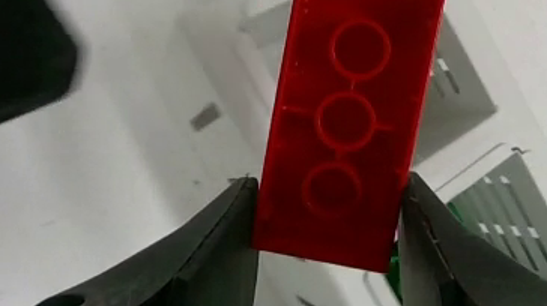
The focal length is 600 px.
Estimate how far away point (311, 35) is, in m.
0.124
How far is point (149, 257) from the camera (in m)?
0.093
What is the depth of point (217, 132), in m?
0.235
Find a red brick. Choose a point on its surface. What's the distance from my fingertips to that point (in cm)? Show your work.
Where the fingertips would meet: at (329, 187), depth ≈ 14.9 cm
Red brick: at (347, 113), depth ≈ 12.6 cm
Forward = object depth - fingertip depth = 12.6 - 14.9 = -2.3 cm
Right of the fingertips ≈ 0.5 cm
Down from the fingertips ≈ -1.9 cm
Total distance = √(forward² + right² + down²) = √((-2.3)² + 0.5² + (-1.9)²) = 3.0 cm
